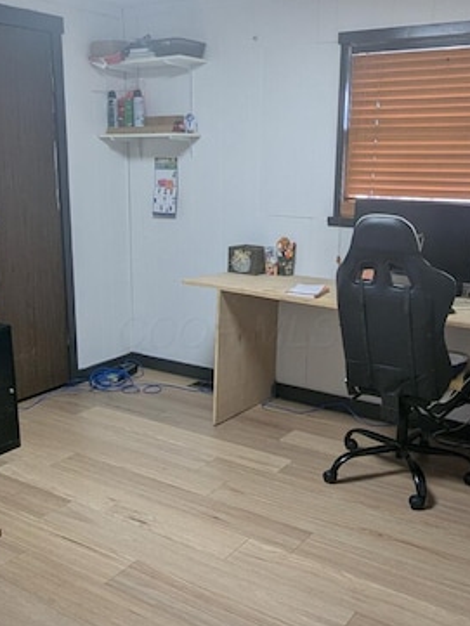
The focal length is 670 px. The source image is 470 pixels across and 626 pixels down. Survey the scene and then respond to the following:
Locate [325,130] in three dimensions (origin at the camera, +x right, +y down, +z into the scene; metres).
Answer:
(0.50, -1.01, 3.76)

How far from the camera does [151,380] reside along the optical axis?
179 inches

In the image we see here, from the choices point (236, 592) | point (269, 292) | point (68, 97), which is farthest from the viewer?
point (68, 97)

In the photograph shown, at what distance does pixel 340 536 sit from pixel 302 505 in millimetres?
278

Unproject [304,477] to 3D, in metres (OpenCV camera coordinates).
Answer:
(0.33, 0.79, 3.16)

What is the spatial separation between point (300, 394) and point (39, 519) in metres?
1.90

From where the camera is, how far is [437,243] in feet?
10.7

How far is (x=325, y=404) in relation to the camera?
408 cm

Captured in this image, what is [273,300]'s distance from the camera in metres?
4.07

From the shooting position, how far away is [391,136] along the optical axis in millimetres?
3581

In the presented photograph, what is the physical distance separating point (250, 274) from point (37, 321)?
53.3 inches

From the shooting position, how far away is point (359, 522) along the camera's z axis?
2.76 m

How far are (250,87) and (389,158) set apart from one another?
96cm

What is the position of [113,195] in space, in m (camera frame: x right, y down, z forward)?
(-0.82, -0.79, 4.51)

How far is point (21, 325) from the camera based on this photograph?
402cm

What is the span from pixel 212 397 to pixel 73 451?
41.7 inches

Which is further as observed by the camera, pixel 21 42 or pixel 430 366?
pixel 21 42

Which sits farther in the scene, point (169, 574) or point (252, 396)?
point (252, 396)

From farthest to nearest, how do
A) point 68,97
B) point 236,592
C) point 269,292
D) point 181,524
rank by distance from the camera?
point 68,97, point 269,292, point 181,524, point 236,592

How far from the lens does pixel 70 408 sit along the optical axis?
4004 mm

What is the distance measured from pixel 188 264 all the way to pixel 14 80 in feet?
4.92

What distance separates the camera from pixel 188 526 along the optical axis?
2.70 m

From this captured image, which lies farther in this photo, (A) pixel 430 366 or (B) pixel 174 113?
(B) pixel 174 113
